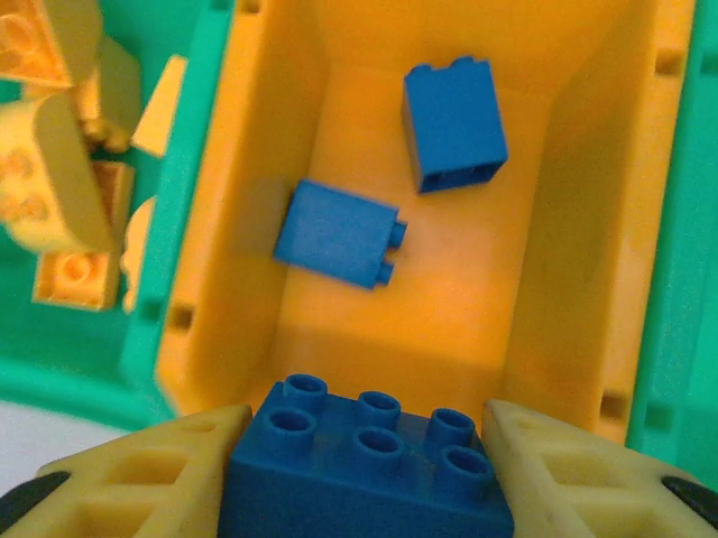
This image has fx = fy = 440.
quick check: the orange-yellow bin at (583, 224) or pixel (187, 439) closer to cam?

pixel (187, 439)

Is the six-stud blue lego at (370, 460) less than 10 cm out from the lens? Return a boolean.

true

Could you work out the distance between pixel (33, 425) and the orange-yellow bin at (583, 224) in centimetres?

24.6 cm

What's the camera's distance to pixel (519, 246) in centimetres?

18.5 cm

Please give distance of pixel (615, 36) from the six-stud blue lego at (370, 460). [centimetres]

14.2 cm

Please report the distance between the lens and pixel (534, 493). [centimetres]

6.1 cm

